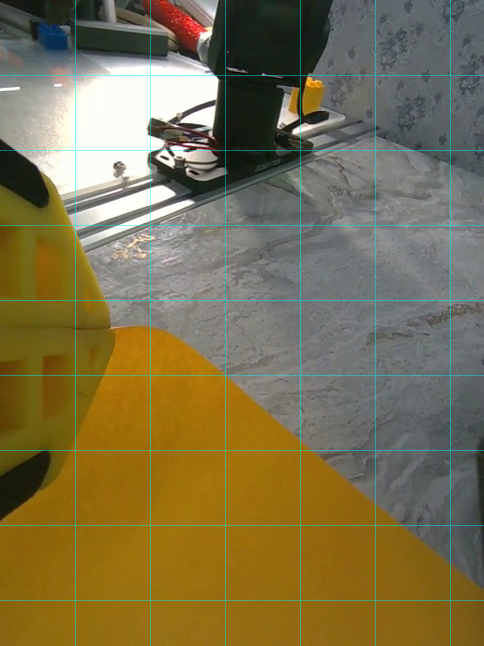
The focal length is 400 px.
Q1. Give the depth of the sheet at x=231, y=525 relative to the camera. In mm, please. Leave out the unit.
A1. 136

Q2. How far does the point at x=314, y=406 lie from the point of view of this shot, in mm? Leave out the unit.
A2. 185

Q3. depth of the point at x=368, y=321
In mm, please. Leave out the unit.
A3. 240

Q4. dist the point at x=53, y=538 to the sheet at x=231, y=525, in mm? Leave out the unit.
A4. 57

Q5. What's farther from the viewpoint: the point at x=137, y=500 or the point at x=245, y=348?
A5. point at x=245, y=348

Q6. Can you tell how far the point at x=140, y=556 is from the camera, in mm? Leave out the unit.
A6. 125

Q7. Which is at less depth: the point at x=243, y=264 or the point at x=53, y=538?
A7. point at x=53, y=538

